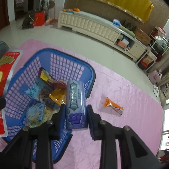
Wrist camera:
(1) How wide is the purple gum bottle near (75, 104), so I know how far to open the claw? Give it in cm. Answer in JSON.
Solution: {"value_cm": 2.6}
(2) What's the z-distance of the orange wrapper near (114, 108) from the camera? Give it in cm. Answer in JSON.
Solution: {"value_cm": 27.0}
(3) Of the blue basket near (54, 69) and the purple gum bottle near (75, 104), which one is farther from the camera? Answer in JSON.
Solution: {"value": "blue basket"}
